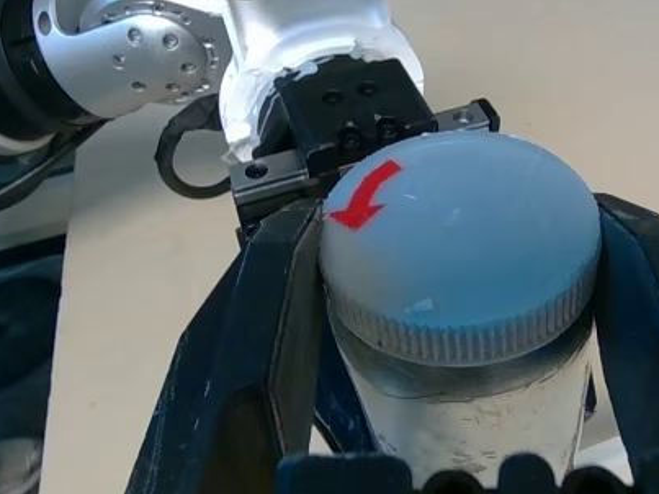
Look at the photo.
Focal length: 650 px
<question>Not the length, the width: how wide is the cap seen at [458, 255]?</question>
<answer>about 0.045m</answer>
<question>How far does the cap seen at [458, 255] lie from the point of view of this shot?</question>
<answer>about 0.102m</answer>
